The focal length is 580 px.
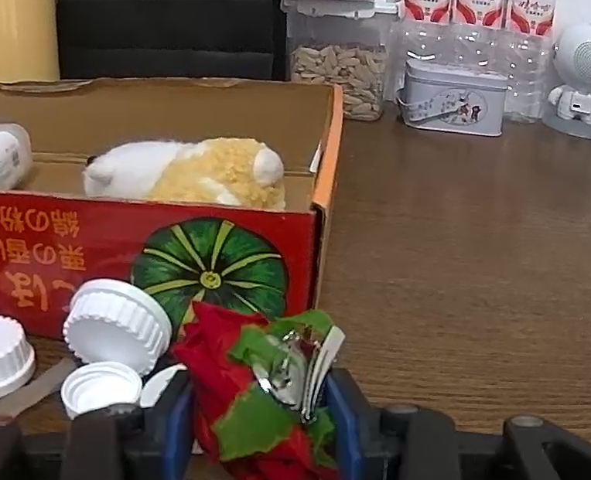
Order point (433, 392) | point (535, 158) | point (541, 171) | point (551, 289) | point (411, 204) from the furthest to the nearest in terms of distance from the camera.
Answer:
point (535, 158) > point (541, 171) > point (411, 204) > point (551, 289) > point (433, 392)

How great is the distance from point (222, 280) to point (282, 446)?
0.093 meters

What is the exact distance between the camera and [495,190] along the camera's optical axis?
1.411 ft

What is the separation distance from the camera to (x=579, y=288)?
300 millimetres

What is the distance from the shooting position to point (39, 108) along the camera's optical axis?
421mm

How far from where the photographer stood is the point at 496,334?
0.258m

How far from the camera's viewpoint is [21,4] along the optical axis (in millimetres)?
471

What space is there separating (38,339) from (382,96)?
0.451 metres

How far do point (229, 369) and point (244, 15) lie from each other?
51.5 cm

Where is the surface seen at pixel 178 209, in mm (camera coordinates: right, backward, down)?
(-40, -195, -11)

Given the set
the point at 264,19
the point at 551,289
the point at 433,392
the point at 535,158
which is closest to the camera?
the point at 433,392

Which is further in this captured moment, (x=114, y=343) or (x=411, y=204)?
(x=411, y=204)

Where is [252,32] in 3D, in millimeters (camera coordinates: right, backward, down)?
(-43, -575, -218)

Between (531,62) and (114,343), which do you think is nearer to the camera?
(114,343)

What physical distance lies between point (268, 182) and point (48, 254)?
0.119 metres

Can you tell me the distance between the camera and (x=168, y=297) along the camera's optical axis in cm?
21.2

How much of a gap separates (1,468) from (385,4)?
1.799ft

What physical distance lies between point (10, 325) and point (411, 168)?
34.3 centimetres

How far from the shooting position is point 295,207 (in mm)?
375

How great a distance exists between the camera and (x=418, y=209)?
0.386 meters

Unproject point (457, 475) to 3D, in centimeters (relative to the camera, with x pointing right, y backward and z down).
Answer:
(2.3, -7.5, 3.3)

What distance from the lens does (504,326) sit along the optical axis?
10.39 inches

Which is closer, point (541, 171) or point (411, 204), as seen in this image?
point (411, 204)
